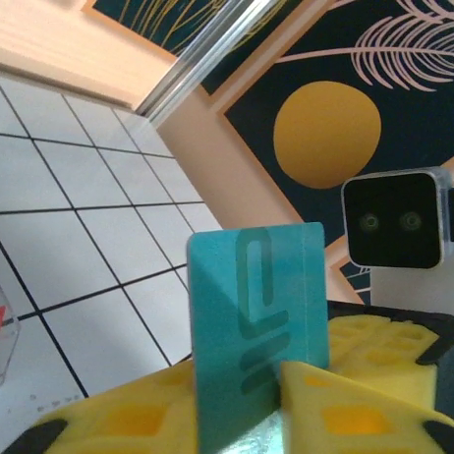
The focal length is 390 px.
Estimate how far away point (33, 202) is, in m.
0.38
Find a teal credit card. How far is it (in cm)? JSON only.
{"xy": [258, 304], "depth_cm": 8.8}
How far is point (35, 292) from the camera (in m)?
0.32
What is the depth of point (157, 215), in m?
0.54
